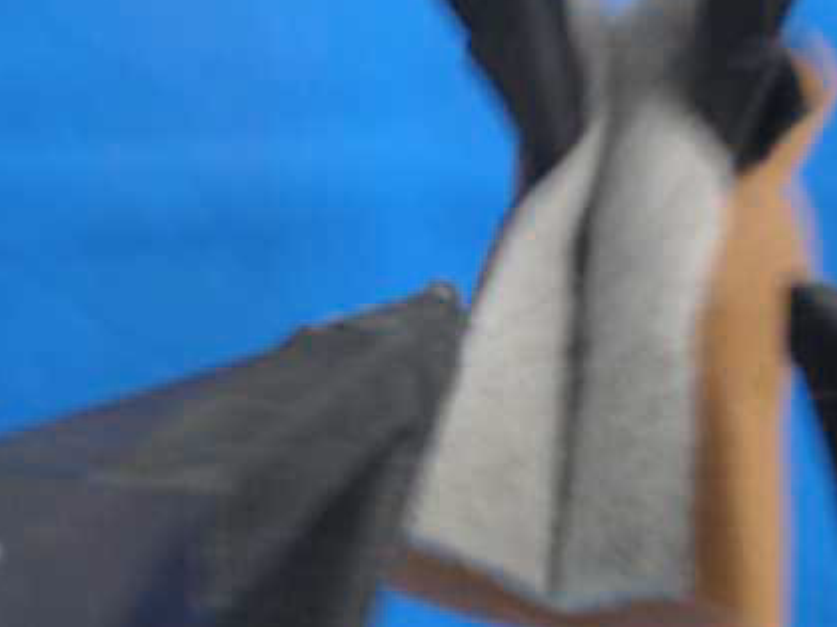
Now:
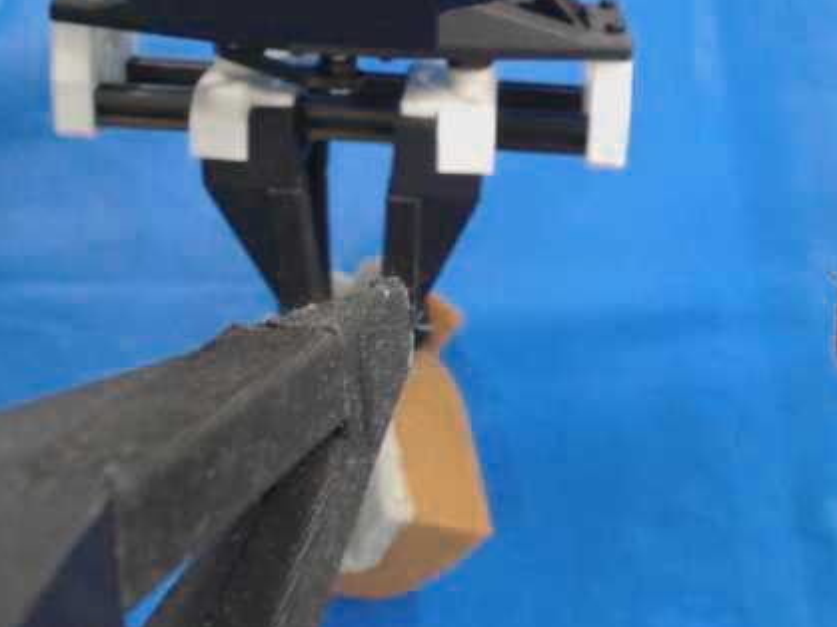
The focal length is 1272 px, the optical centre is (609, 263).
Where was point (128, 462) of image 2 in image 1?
on the gripper
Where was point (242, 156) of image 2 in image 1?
moved
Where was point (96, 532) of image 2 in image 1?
on the gripper
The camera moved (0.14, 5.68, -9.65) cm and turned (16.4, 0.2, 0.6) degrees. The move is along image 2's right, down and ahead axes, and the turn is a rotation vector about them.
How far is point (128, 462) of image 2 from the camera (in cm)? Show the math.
Match in image 1: it moves with the camera, so can't triangulate
Depth by eye ≈ 9.8 cm
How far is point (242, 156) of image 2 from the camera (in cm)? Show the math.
Match in image 1: it moved, so can't triangulate
Depth by eye ≈ 28.5 cm
